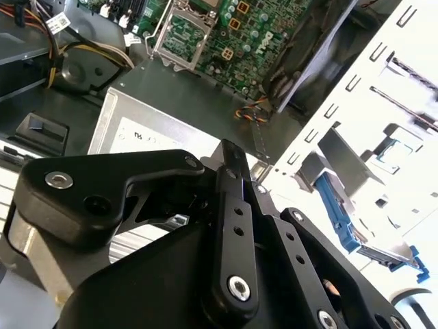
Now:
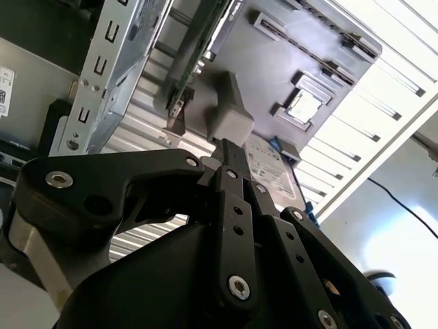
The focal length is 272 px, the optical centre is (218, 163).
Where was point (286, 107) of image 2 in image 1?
[378, 154]
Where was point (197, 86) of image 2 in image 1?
hidden
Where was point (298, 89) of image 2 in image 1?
[391, 139]
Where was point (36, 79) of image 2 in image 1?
hidden
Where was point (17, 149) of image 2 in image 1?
hidden
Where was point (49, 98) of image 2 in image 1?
hidden
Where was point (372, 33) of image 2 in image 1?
out of view
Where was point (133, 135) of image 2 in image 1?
hidden
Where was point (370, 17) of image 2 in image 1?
out of view
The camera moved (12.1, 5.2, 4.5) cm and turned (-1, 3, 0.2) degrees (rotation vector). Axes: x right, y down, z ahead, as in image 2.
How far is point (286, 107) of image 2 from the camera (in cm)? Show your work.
In image 1: (378, 154)
Lens distortion: small
Without the rotation = (378, 154) rotated by (1, -3, -0.2) degrees = (359, 149)
Disparity in x = 359 - 286 = 73 px
Pixels from centre = 359 - 218 = 141 px
Depth = (focal length * move right - pixels from centre * move ahead) / disparity = (272 * 12.1 - 141 * 4.5) / 73 = (3291.2 - 634.5) / 73 = 2656.7 / 73 = 36.4 cm
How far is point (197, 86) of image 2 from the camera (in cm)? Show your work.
In image 1: hidden, so can't triangulate
Depth ≈ 34.1 cm
